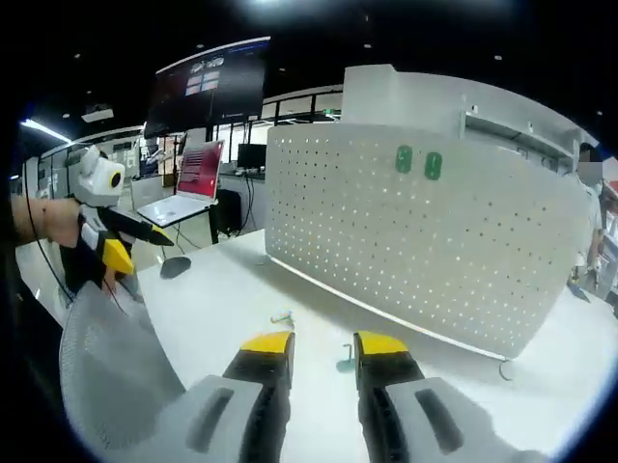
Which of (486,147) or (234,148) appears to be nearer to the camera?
(486,147)

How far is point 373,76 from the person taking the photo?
2.164 m

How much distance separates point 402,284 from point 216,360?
1.173 feet

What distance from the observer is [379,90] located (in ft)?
7.259

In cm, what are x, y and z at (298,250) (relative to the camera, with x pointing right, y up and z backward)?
(-5.5, -3.3, -50.1)

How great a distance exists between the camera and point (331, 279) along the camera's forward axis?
461 mm

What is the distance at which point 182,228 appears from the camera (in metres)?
2.640

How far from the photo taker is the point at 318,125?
0.373 meters

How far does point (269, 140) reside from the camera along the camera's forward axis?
18.18 inches

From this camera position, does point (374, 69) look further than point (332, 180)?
Yes

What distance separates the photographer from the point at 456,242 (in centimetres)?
27.9

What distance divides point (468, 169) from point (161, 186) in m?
4.540

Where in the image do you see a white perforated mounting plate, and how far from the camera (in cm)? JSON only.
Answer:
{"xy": [425, 241], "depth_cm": 31.2}

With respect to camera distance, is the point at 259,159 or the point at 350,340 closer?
the point at 350,340

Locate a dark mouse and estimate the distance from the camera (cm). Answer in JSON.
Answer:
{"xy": [176, 267], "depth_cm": 45.3}

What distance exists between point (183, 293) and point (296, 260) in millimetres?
299

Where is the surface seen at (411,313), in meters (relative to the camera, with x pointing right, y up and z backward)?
(0.181, -0.154, -0.360)

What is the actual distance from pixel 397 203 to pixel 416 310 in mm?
211

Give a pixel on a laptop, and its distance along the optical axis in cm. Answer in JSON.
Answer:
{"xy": [188, 193], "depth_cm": 75.7}

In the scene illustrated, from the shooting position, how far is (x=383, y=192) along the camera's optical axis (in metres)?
0.335
